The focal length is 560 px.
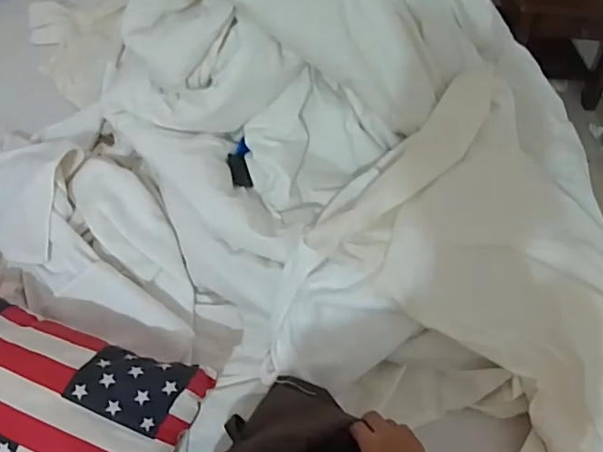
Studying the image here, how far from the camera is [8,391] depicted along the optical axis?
2.020ft

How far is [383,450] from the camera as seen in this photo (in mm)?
575

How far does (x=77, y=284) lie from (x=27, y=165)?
252 millimetres

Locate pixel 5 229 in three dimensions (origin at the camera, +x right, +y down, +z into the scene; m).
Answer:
(-0.520, -0.006, 0.900)

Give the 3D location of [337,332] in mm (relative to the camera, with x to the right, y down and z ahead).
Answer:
(53, 148, 782)

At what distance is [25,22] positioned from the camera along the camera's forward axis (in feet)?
4.376

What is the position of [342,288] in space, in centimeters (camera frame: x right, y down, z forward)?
(5.7, 8.7, 78.1)

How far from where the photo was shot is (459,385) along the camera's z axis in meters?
0.801

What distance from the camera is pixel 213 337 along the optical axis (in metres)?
0.835

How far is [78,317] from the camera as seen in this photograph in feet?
2.611

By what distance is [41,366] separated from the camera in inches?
25.39

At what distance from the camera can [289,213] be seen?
2.852 ft

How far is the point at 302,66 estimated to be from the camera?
89.5cm
